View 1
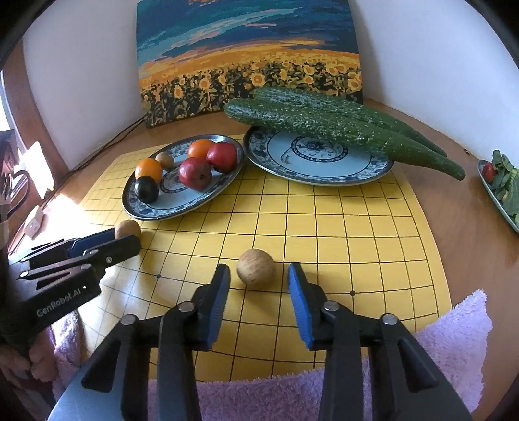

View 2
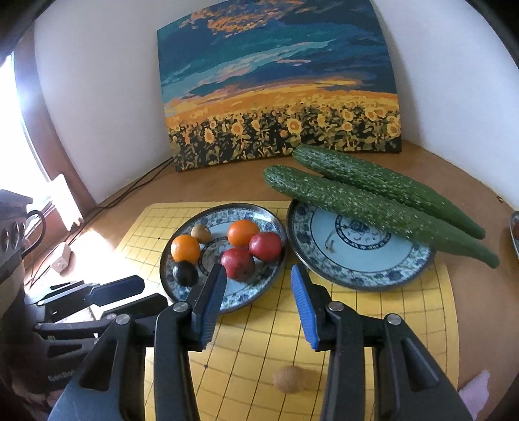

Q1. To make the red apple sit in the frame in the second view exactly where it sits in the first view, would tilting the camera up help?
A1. No

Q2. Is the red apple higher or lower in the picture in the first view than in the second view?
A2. Higher

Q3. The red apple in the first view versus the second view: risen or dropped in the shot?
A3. Risen

